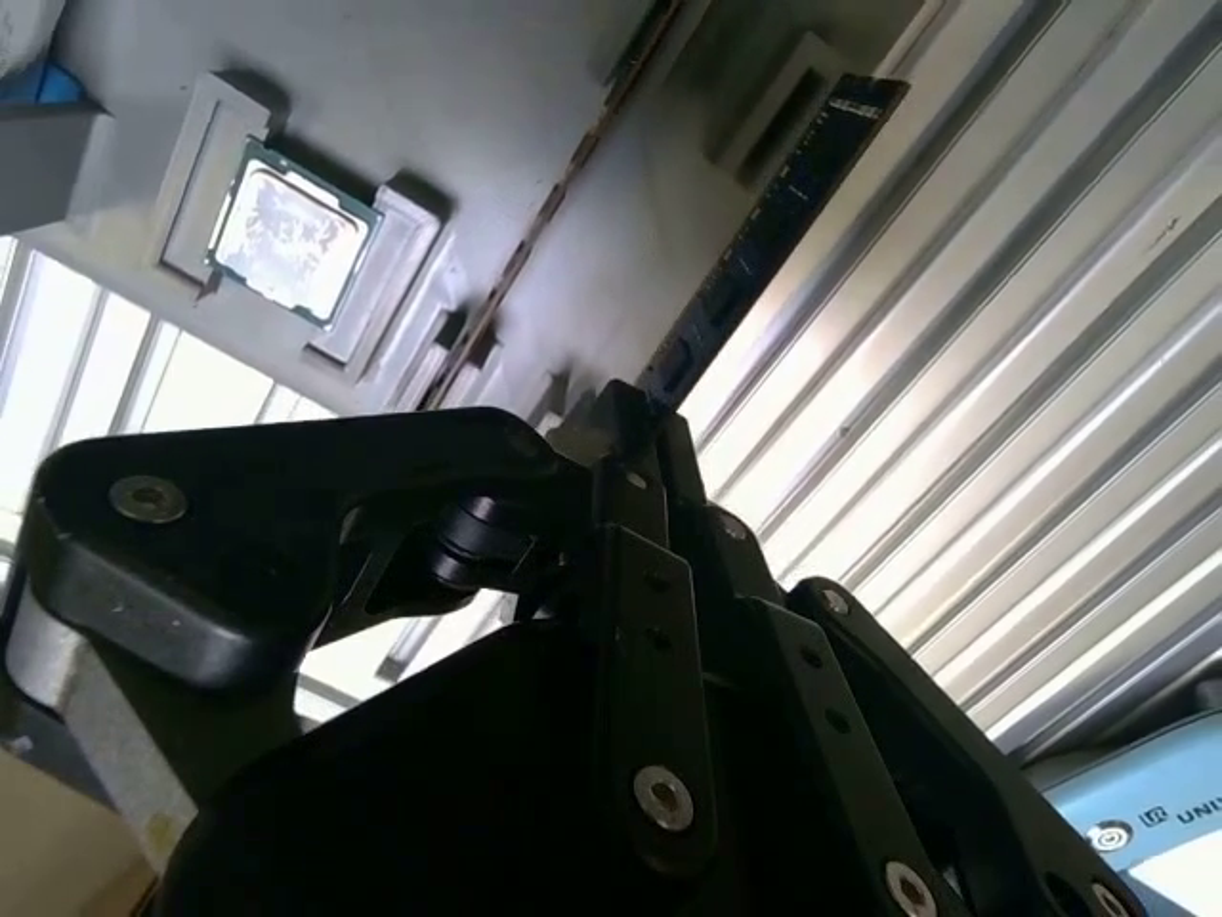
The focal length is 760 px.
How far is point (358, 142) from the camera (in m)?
0.194
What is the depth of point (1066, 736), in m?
0.304
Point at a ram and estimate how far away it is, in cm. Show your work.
Pixel: (764, 220)
Edge pixels: (649, 397), (878, 79)
Apparent size = √((878 - 649)² + (397 - 79)²) = 392 px
Physical size ≈ 7.2 cm
Depth = focal length · physical size / apparent size = 760 · 7.2 / 392 = 14.0 cm
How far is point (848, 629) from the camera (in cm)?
10.6
